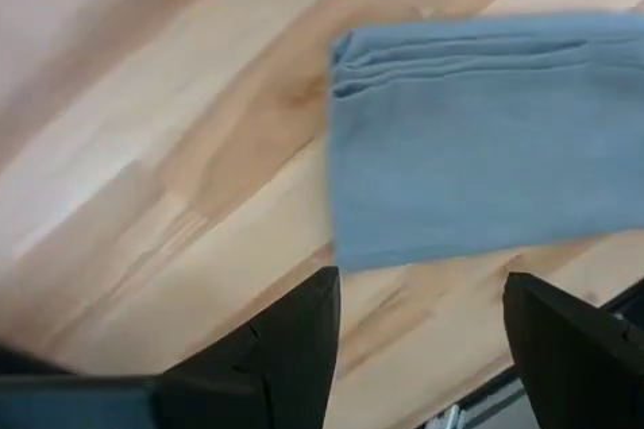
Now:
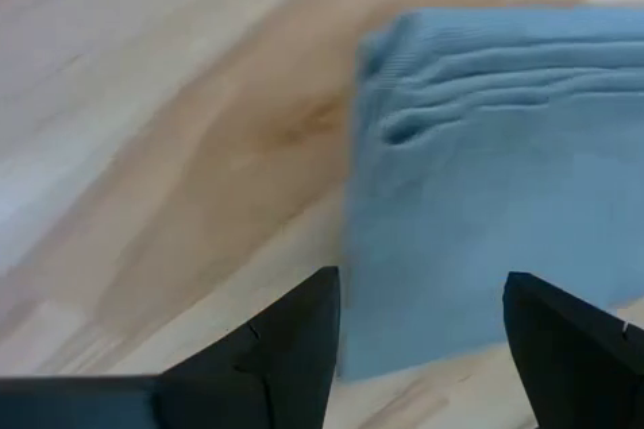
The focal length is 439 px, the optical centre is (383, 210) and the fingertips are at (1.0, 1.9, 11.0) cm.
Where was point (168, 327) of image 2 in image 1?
[232, 215]
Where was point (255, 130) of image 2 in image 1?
[277, 96]
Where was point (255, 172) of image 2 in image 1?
[278, 122]
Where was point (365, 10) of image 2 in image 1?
[339, 25]
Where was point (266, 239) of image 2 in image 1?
[285, 162]
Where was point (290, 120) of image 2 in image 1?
[297, 90]
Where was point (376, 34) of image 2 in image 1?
[337, 40]
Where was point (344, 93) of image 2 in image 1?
[324, 74]
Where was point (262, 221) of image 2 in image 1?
[283, 151]
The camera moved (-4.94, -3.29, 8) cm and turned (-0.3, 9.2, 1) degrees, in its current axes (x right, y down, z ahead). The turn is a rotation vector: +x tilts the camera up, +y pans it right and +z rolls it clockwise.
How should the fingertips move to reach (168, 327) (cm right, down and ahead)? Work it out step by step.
Match in image 1: (232, 215)
Lens distortion: small
With the camera's turn undone = (232, 215) rotated by (0.3, -9.2, -1) degrees = (148, 216)
Shift in y = 216 - 327 = -111 px
Pixels from centre = 216 - 210 = 6 px
Depth = (focal length * move down - pixels from centre * move ahead) / shift = (439 * (-3.29) - 6 * 8) / (-111) = (-1444.31 - 48) / (-111) = -1492.31 / (-111) = 13.4 cm
Right of the camera = (x - centre x) * depth / focal length = (168 - 383) * 13.4 / 439 = -6.6 cm
Down from the camera = (y - centre y) * depth / focal length = (327 - 210) * 13.4 / 439 = 3.6 cm
Offset = (right, down, depth) - fingertips = (-6.6, 3.6, 13.4) - (1.0, 1.9, 11.0) = (-7.6, 1.7, 2.4) cm
Between the fingers? no
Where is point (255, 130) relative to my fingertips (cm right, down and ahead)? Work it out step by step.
Match in image 1: (277, 96)
Lens distortion: small
With the camera's turn undone = (277, 96) rotated by (0.3, -9.2, -1) degrees = (196, 90)
Shift in x = 196 - 255 = -59 px
Pixels from centre = 196 - 383 = -187 px
Depth = (focal length * move right - pixels from centre * move ahead) / shift = (439 * (-4.94) - (-187) * 8) / (-59) = (-2168.66 - (-1496)) / (-59) = -672.66 / (-59) = 11.4 cm
Right of the camera = (x - centre x) * depth / focal length = (255 - 383) * 11.4 / 439 = -3.3 cm
Down from the camera = (y - centre y) * depth / focal length = (130 - 210) * 11.4 / 439 = -2.1 cm
Offset = (right, down, depth) - fingertips = (-3.3, -2.1, 11.4) - (1.0, 1.9, 11.0) = (-4.3, -4.0, 0.4) cm
Between the fingers? no
